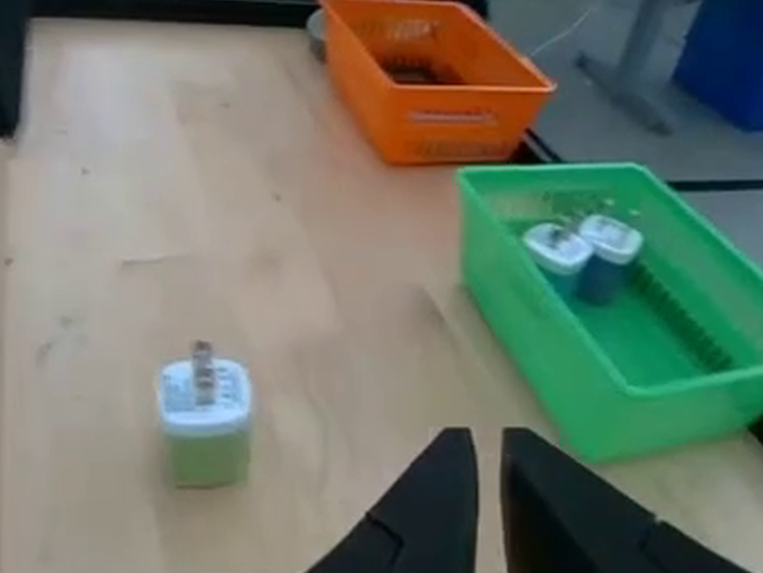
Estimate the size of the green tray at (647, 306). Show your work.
Real size ≈ 15.0 cm
Edge pixels: (558, 165), (724, 432)
Apparent size = √((724 − 558)² + (432 − 165)²) = 314 px
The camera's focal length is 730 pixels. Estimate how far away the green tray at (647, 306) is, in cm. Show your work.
Distance = focal length × real size ÷ apparent size = 730 × 15.0 ÷ 314 = 34.9 cm
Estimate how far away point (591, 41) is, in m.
3.34
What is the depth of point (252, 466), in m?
0.27
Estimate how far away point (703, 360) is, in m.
0.34
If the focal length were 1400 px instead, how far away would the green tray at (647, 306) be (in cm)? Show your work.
Distance = focal length × real size ÷ apparent size = 1400 × 15.0 ÷ 314 = 66.9 cm
